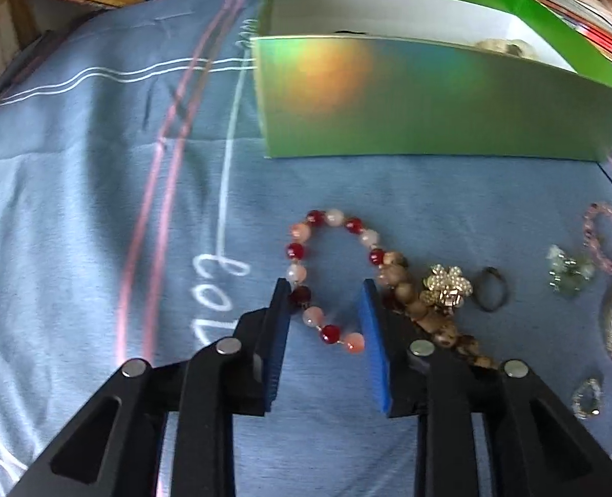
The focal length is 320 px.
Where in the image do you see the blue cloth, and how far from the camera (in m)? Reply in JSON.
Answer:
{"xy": [67, 191], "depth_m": 0.159}

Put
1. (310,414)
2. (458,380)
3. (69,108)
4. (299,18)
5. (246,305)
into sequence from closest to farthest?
1. (458,380)
2. (310,414)
3. (246,305)
4. (69,108)
5. (299,18)

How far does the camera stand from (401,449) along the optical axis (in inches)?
4.08

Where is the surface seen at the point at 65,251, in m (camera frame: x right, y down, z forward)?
(-0.137, 0.007, 0.142)

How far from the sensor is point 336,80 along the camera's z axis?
12.0 cm

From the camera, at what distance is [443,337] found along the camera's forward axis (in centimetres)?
11.4

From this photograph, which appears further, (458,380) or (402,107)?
(402,107)

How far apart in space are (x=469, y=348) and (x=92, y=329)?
16.9 cm

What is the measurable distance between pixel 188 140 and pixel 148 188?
40 mm

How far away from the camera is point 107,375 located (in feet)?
0.37

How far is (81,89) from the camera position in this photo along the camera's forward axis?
20.8cm

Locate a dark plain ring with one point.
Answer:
(492,296)

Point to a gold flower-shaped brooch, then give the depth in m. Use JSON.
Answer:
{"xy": [446, 288], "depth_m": 0.124}

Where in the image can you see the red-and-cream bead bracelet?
(295,251)

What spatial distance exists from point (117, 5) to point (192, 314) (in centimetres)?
46.7

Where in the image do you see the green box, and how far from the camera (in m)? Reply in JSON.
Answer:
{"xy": [426, 104], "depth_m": 0.133}

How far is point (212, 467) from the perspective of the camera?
0.05m

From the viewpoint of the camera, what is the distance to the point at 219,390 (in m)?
0.07

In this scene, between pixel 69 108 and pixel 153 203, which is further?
pixel 69 108

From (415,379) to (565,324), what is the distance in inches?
4.63

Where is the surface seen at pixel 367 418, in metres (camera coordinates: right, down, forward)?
(0.023, 0.068, 0.110)

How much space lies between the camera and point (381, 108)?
0.446 feet
